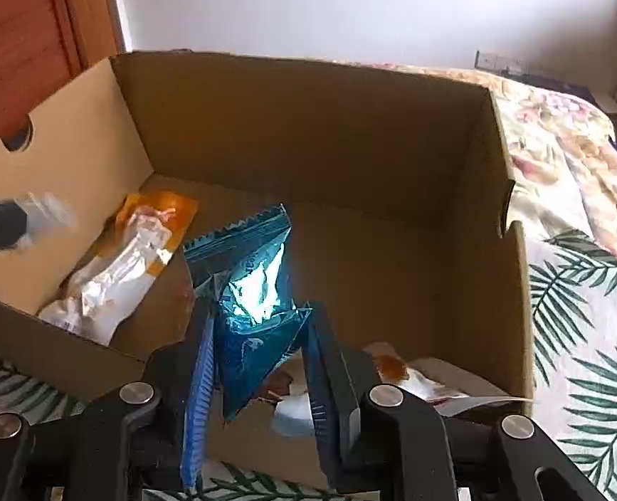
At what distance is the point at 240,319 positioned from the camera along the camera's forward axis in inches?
4.27

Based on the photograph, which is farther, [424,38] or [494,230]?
[424,38]

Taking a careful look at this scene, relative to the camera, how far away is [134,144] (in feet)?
1.202

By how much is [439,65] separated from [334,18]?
53.4 cm

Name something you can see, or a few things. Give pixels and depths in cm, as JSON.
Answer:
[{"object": "blue foil snack packet", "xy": [252, 296], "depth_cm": 11.5}, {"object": "palm-leaf bedspread", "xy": [605, 367], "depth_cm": 25.5}, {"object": "orange-and-silver packet", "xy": [128, 267], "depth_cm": 30.0}]

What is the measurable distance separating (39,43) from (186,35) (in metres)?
1.217

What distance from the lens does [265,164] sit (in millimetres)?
359

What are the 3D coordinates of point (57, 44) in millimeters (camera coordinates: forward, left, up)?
(973, 694, 564)

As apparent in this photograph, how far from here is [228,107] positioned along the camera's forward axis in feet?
1.079

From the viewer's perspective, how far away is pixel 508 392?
135mm

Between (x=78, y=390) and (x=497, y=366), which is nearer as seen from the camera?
(x=497, y=366)

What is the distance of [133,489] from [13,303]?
0.886 feet

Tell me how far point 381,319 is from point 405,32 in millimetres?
1827

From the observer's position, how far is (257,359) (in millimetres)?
106

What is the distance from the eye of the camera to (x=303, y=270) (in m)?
0.323

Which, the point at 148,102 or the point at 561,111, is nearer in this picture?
the point at 148,102

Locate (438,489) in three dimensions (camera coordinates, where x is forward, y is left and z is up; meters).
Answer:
(0.057, -0.020, -0.036)

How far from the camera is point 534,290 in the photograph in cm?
30.4
